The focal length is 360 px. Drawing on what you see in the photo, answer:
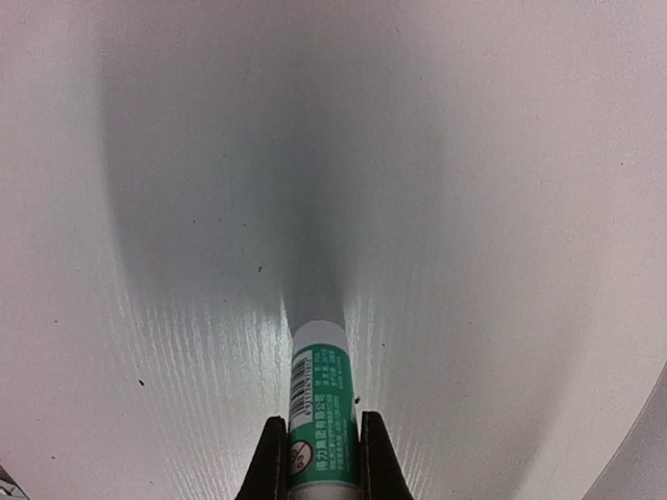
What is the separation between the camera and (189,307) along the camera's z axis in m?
0.118

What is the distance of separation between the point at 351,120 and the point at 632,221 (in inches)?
5.95

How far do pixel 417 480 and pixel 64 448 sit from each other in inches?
7.71

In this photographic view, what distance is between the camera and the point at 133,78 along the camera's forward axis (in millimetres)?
91

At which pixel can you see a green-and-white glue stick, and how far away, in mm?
(323, 385), 95 mm

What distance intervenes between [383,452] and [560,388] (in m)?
0.155

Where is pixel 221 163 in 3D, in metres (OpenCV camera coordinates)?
(-0.032, -0.027, 0.104)

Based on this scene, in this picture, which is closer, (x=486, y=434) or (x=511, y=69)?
(x=511, y=69)

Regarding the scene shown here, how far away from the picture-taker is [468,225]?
12.2 centimetres

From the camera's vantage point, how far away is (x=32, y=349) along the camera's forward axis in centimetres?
11.5

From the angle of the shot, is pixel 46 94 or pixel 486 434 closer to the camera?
pixel 46 94

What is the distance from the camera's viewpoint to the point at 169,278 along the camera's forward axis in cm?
11.3

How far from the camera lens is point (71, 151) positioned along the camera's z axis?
9.4 centimetres

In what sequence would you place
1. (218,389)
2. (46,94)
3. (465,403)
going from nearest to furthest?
(46,94)
(218,389)
(465,403)

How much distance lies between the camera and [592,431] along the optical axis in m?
0.194

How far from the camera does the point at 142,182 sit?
102 millimetres

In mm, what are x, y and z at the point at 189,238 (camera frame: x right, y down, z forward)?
(-44, -4, 110)

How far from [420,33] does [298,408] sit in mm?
118
